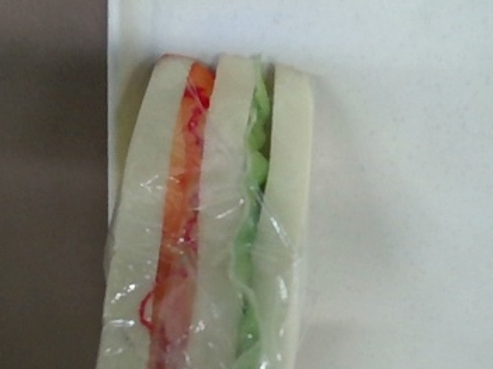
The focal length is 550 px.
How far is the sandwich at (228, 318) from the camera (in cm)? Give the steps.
Real size ≈ 4.3 cm
Endpoints: (105, 306), (297, 326)
Size in pixels = √((297 - 105)² + (326 - 306)²) = 193 px
Distance from the camera = focal length · real size / size in pixels = 550 · 4.3 / 193 = 12.3 cm
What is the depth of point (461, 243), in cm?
18.8
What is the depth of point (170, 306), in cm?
11.8
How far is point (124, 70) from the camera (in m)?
0.171
